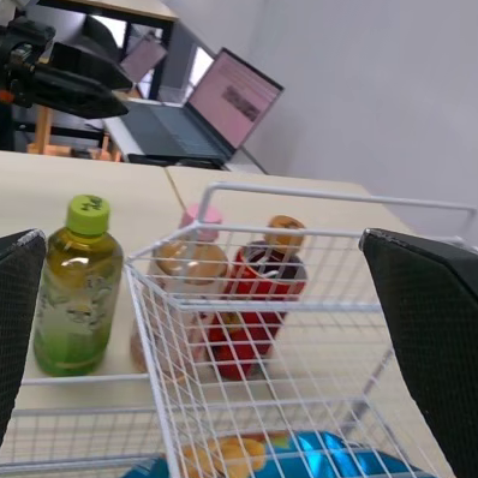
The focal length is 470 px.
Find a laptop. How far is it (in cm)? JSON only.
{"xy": [205, 129], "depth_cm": 124.3}
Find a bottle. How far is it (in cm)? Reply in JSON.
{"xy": [85, 258], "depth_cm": 32.7}
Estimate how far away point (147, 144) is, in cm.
108.8
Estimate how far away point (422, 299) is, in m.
0.08
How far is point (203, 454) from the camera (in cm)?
25.1
